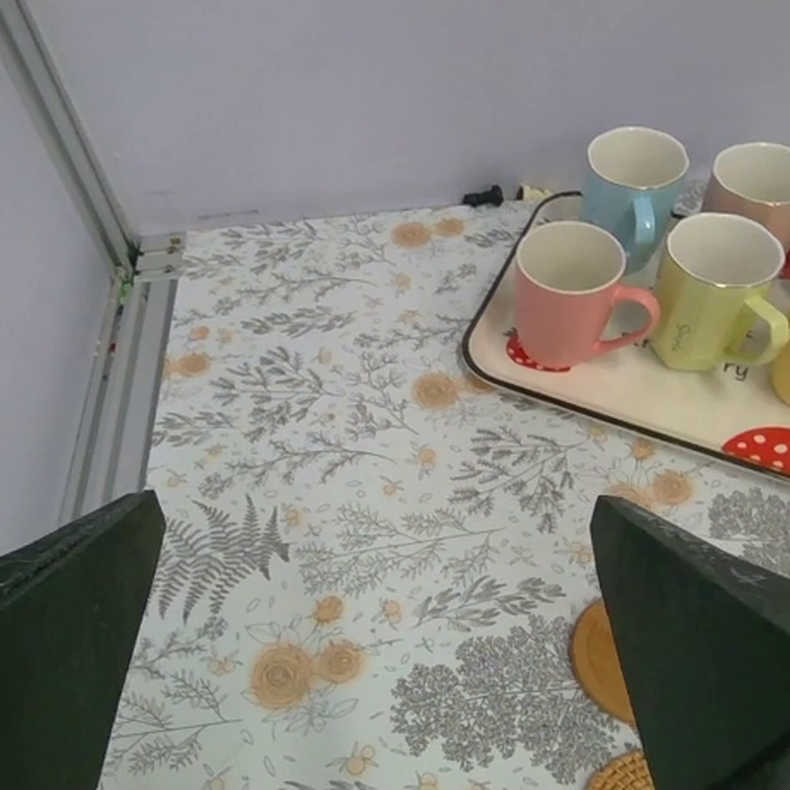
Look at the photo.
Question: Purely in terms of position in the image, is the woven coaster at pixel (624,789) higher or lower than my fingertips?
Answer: Lower.

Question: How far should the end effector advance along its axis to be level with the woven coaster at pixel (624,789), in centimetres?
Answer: 3.2 centimetres.

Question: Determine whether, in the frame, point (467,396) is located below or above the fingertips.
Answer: Above.

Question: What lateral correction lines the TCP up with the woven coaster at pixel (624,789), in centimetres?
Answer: Right 14.8 centimetres.

